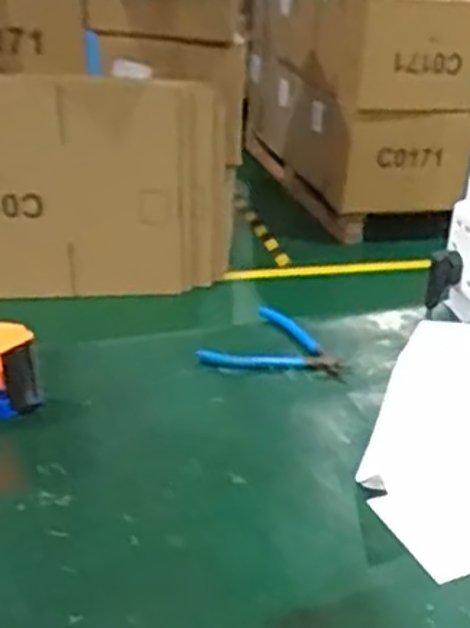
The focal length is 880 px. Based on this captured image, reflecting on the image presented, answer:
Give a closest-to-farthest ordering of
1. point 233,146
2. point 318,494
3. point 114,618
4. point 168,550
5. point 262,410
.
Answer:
1. point 114,618
2. point 168,550
3. point 318,494
4. point 262,410
5. point 233,146

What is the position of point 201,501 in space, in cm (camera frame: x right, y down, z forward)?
(-2.6, 14.6, 68.2)

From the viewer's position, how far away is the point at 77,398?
0.825m

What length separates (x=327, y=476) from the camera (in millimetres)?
720

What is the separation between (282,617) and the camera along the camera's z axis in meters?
0.571

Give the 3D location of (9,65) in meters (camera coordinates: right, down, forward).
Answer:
(-0.573, -0.627, 2.479)

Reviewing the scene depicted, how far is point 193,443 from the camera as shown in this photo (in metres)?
0.758

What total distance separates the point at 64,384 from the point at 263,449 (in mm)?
200

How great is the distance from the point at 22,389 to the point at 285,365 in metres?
0.252

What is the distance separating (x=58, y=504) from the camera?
0.678 meters

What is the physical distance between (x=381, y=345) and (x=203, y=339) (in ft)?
0.609

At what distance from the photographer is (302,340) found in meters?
0.931

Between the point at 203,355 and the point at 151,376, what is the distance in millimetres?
57

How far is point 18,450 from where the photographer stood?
2.384 ft

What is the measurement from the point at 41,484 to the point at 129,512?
0.246 feet

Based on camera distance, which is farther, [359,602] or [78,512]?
[78,512]

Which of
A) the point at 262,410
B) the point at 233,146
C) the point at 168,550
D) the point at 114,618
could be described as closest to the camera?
the point at 114,618

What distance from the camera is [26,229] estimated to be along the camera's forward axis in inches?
103.46

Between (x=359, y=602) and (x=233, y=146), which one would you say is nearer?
(x=359, y=602)

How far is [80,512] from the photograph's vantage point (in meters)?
0.673

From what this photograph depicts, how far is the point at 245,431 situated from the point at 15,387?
0.656 feet

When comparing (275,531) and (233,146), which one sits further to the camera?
(233,146)

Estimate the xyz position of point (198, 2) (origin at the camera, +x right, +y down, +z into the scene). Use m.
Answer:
(-0.085, -0.800, 2.467)
